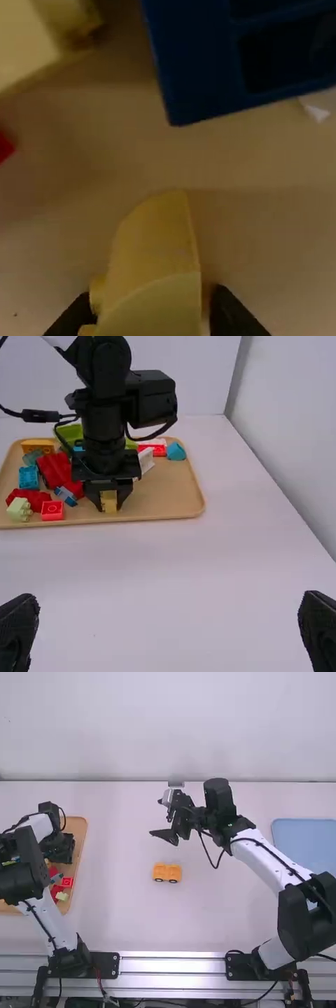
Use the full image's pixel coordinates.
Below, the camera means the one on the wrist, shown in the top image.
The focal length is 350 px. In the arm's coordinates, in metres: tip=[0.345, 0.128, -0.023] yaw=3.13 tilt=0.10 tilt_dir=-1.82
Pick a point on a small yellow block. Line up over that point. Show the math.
Small yellow block: pixel (152, 329)
Where the gripper would land: (152, 306)
Gap right in the image ~ 0.000 m
Gap up in the image ~ 0.017 m, after correcting for the viewing angle (in raw pixels, the point is below the landing spot)
Image right, in the arm's axes = (cos(yaw), sin(yaw)) = (cos(3.13), sin(3.13)) = (-1.000, 0.012)
Image up, in the arm's axes = (-sin(yaw), cos(yaw)) = (-0.012, -1.000)
Move = gap right * image right + gap up * image up = 0.000 * (-1.000, 0.012) + 0.017 * (-0.012, -1.000) = (0.000, -0.017) m
Target = tip + move = (0.345, 0.128) + (0.000, -0.017) = (0.345, 0.111) m
Length of the move = sqrt(0.000**2 + (-0.017)**2) = 0.017 m
Lined up already (within 0.02 m)? 0.017 < 0.02, so yes
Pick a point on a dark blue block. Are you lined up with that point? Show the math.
Dark blue block: pixel (201, 54)
Where the gripper would land: (152, 306)
Gap right in the image ~ 0.005 m
Gap up in the image ~ 0.066 m
Image right, in the arm's axes = (cos(yaw), sin(yaw)) = (cos(3.13), sin(3.13)) = (-1.000, 0.012)
Image up, in the arm's axes = (-sin(yaw), cos(yaw)) = (-0.012, -1.000)
Move = gap right * image right + gap up * image up = 0.005 * (-1.000, 0.012) + 0.066 * (-0.012, -1.000) = (-0.006, -0.066) m
Target = tip + move = (0.345, 0.128) + (-0.006, -0.066) = (0.339, 0.062) m
Length of the move = sqrt((-0.006)**2 + (-0.066)**2) = 0.066 m
Lined up (within 0.02 m)? 0.066 >= 0.02, so no
